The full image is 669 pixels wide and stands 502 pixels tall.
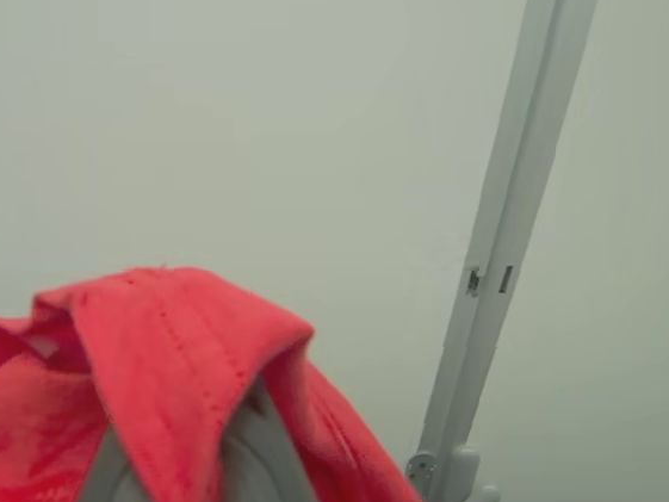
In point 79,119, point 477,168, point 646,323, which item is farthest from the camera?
point 646,323

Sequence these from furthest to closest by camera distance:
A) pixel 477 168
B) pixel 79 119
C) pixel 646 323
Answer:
pixel 646 323, pixel 477 168, pixel 79 119

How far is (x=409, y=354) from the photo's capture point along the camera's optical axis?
0.645m

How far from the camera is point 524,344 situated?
0.673 m

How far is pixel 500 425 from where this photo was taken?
702mm

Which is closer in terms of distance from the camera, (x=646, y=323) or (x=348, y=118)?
(x=348, y=118)

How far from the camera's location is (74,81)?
469mm

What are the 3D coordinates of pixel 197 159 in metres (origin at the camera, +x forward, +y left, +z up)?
(0.516, 0.120, 0.083)

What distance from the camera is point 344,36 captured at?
0.517 m

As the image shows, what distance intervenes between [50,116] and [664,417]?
28.77 inches

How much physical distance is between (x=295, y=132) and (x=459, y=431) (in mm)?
379

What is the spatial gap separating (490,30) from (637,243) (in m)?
0.264

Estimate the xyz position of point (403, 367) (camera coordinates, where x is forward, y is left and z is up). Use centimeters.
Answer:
(64.9, -7.0, -12.4)

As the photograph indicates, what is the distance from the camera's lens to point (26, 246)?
49.5 centimetres

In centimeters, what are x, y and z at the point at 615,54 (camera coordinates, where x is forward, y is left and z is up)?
(57.4, -22.8, 16.3)

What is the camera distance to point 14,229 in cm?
48.8

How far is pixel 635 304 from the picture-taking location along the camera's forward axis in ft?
2.246

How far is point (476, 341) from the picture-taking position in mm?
654

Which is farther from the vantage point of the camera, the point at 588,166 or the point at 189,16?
the point at 588,166

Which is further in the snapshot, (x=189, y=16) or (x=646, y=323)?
(x=646, y=323)

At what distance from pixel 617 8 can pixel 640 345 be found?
13.49 inches

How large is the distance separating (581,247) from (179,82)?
41.7 cm

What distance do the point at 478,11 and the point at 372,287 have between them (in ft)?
0.827
